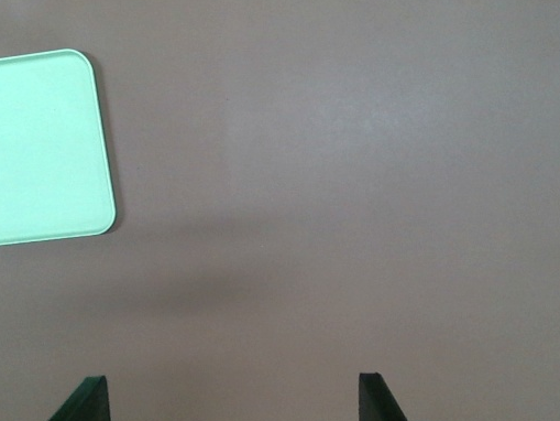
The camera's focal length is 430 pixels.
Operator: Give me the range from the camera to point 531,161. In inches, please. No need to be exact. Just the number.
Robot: 24
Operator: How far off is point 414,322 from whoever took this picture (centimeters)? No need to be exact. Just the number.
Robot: 63
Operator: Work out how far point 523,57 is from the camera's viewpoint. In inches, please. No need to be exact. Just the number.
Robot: 23
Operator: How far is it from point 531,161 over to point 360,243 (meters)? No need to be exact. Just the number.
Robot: 0.26
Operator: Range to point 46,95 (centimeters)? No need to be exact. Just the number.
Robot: 60
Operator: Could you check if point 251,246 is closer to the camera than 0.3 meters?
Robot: No.
